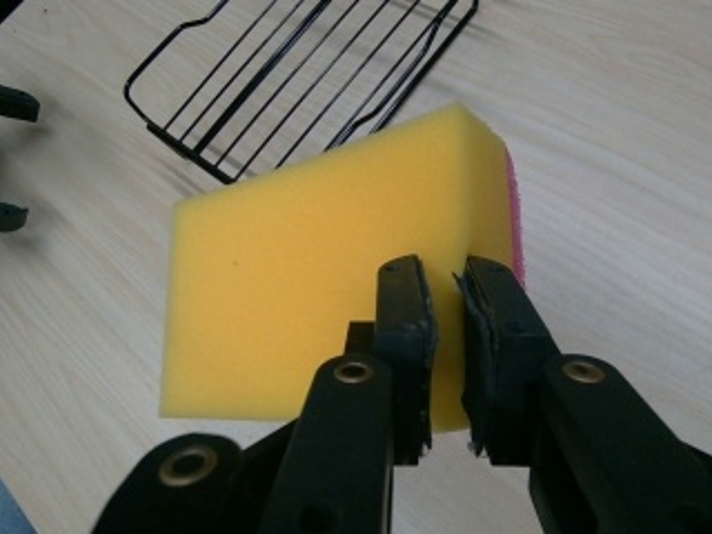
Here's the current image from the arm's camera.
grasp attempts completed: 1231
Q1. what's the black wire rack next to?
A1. It's next to the yellow sponge.

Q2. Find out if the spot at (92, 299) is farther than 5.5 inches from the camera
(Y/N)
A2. Y.

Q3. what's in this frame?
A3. A black gripper's jaws at a yellow sponge with a pink side, with a black wire rack behind it on a pale wood-look surface.

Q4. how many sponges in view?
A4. just one

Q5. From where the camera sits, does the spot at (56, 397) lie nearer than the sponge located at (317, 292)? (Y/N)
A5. N.

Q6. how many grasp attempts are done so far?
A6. 1231 attempts

